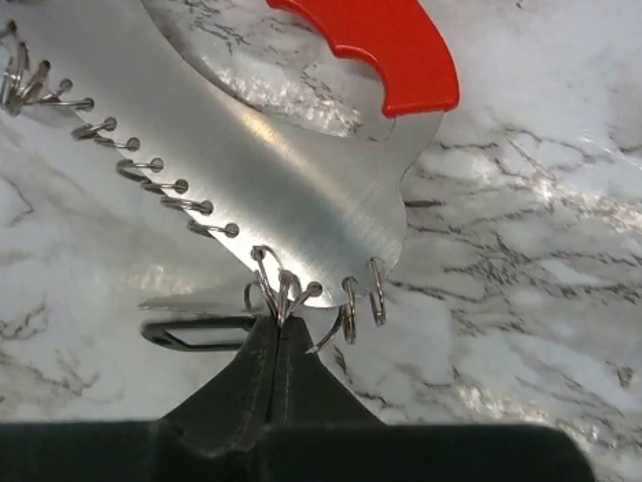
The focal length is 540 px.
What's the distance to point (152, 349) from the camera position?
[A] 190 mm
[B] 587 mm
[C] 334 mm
[A]
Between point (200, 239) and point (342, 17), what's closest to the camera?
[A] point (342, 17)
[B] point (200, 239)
[A]
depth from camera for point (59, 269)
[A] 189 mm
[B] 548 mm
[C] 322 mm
[A]
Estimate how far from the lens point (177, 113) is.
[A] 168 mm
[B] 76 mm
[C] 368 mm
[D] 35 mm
[A]
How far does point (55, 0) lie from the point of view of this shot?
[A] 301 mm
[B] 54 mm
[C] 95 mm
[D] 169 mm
[D]
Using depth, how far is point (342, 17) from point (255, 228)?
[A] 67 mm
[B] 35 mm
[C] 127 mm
[A]
